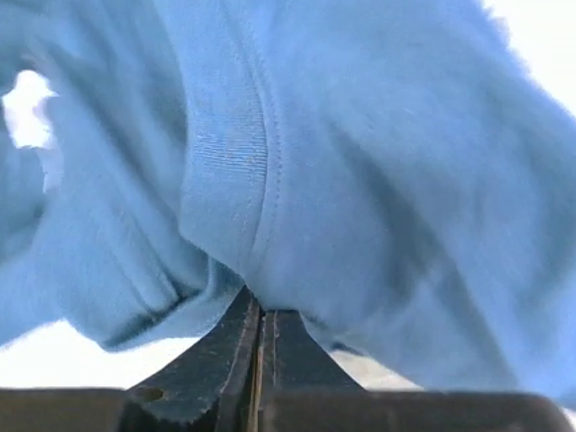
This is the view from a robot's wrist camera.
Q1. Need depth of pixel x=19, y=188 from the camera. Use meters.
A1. 0.174m

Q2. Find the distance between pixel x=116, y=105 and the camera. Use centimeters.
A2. 15.5cm

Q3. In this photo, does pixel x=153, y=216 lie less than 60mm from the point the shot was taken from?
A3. no

